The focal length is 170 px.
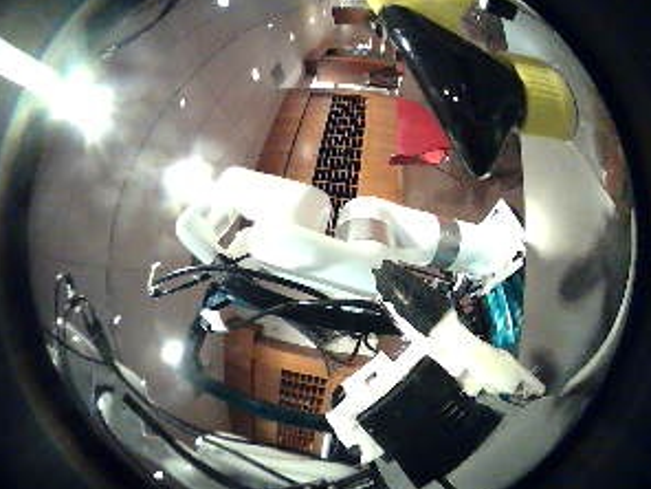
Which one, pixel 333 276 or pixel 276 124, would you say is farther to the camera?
pixel 276 124

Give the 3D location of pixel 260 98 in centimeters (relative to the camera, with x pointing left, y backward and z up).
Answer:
(130.0, -242.3, 283.7)

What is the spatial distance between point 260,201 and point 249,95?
3439 mm

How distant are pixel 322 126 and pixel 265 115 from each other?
1240 millimetres

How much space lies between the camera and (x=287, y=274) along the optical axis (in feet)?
0.68

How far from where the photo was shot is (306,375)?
2.50 m

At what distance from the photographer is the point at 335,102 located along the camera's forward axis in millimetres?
3181

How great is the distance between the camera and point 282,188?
0.24m

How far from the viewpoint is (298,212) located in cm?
22.1

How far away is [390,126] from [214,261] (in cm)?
415.8

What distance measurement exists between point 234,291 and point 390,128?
4133mm

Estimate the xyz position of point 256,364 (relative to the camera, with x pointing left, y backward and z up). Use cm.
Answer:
(127.8, -253.6, -220.5)

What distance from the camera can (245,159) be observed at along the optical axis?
2.66 meters

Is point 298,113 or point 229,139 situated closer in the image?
point 229,139

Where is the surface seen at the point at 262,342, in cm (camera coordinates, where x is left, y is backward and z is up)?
(112.0, -263.1, -174.7)

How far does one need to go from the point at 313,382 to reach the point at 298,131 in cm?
493.7

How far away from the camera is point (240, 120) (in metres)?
2.20

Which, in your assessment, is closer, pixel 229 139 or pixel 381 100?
pixel 229 139

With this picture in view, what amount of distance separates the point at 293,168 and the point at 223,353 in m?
3.80

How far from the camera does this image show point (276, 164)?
3.02 m

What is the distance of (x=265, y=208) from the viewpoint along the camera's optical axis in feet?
0.78

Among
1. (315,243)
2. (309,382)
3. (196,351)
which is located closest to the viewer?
(315,243)

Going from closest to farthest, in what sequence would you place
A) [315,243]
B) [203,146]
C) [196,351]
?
[315,243]
[196,351]
[203,146]
